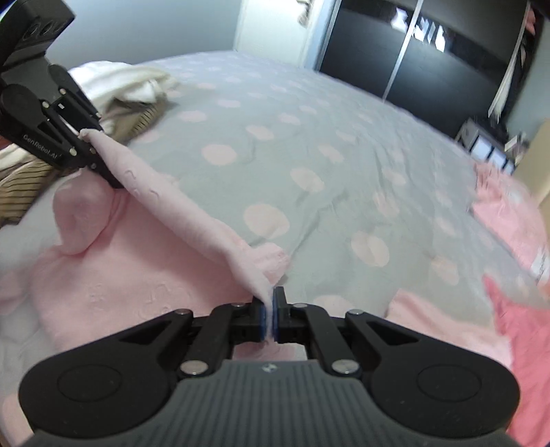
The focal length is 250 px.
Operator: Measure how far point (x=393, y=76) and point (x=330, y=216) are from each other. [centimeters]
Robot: ~209.7 cm
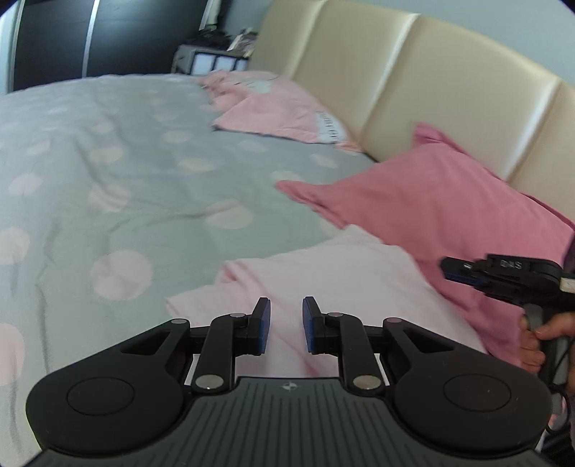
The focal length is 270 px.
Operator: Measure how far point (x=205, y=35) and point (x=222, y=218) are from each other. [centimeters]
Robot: ~187.6 cm
